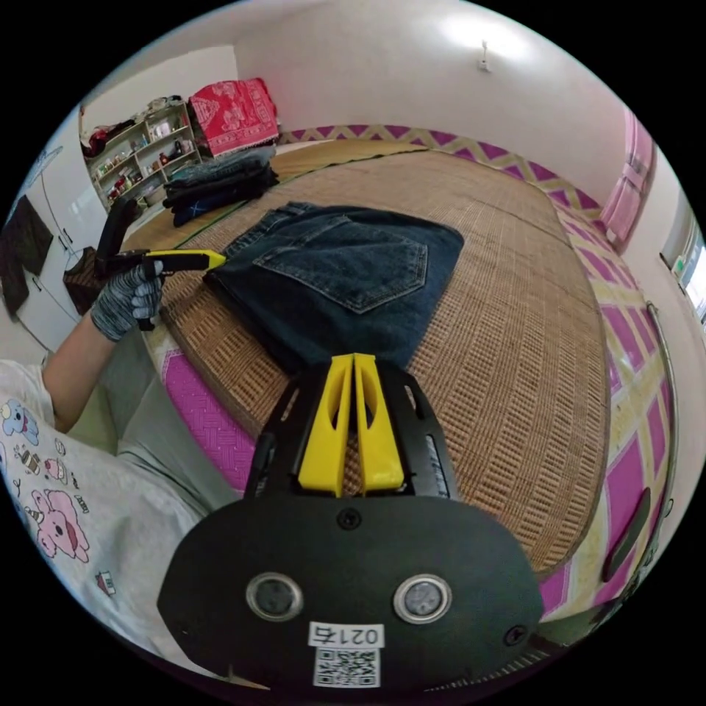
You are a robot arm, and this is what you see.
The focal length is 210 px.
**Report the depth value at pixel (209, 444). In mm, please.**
189

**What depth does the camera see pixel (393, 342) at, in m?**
0.186

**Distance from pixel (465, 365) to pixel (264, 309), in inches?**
9.1

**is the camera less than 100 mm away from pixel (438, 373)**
nope

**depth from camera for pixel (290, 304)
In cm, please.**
20.9

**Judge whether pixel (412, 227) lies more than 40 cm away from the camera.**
nope

